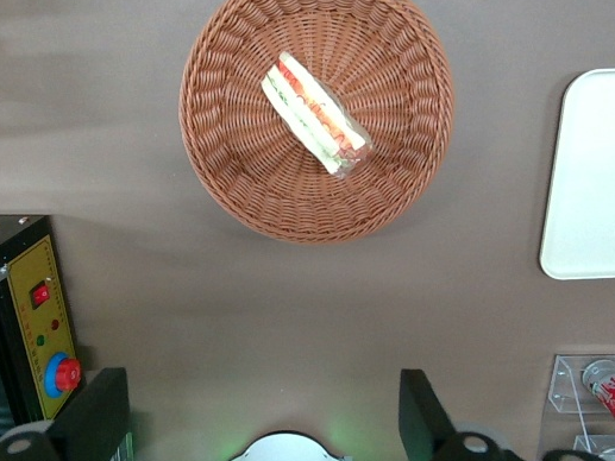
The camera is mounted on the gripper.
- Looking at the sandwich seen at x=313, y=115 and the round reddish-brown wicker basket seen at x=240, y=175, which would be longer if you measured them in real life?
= round reddish-brown wicker basket
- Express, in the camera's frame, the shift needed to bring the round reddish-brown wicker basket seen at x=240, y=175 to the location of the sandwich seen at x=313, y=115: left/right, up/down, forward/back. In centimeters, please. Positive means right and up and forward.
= (8.5, 4.5, -11.1)
